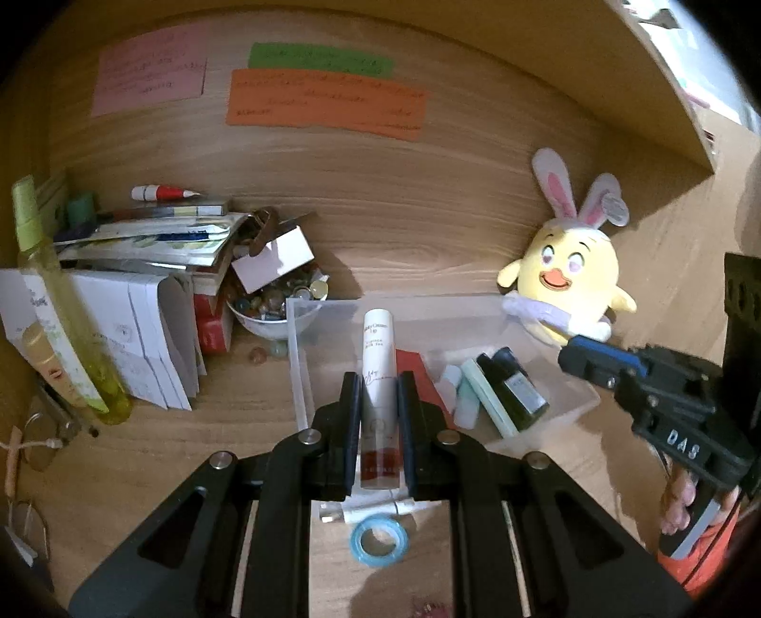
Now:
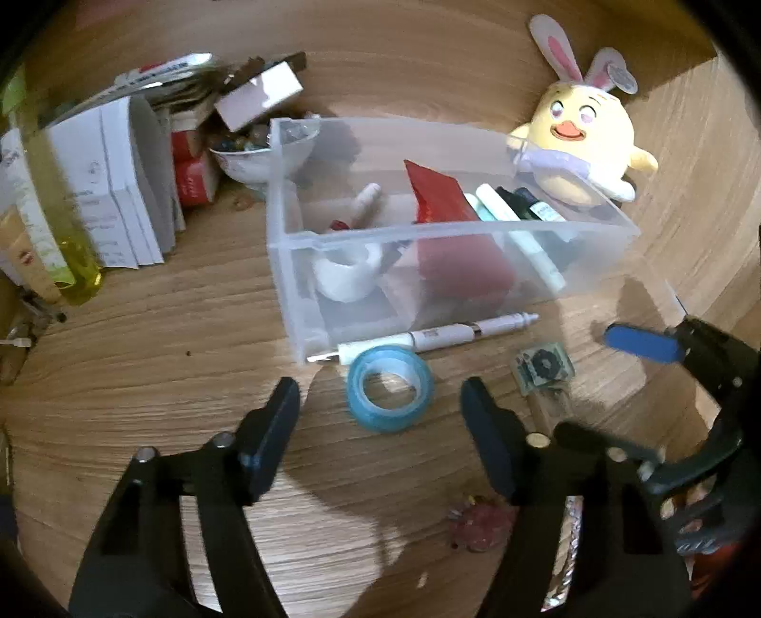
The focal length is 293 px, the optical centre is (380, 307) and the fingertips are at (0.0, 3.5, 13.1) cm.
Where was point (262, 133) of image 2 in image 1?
[276, 301]
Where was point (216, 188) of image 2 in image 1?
[231, 332]
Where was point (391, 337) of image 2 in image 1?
[381, 506]
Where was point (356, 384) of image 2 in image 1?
[356, 541]
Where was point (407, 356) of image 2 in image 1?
[392, 523]
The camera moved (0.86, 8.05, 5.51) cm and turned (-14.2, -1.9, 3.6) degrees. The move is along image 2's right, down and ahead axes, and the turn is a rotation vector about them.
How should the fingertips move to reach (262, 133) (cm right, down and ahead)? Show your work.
Same point in image 1: (276, 301)
Lens distortion: too large to triangulate
Depth ≈ 19.8 cm
Right of the camera ≈ -9.8 cm
Down from the camera ≈ -14.5 cm
From the fingertips = (right, down, depth) - fingertips = (-9.8, -14.5, 19.8) - (0.0, 3.5, 13.1) = (-9.8, -18.0, 6.7) cm
Between the fingers? no
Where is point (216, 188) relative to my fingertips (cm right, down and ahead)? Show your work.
Same point in image 1: (231, 332)
Lens distortion: too large to triangulate
Depth ≈ 23.4 cm
Right of the camera ≈ -15.9 cm
Down from the camera ≈ -11.6 cm
From the fingertips = (right, down, depth) - fingertips = (-15.9, -11.6, 23.4) - (0.0, 3.5, 13.1) = (-15.9, -15.1, 10.3) cm
Between the fingers? no
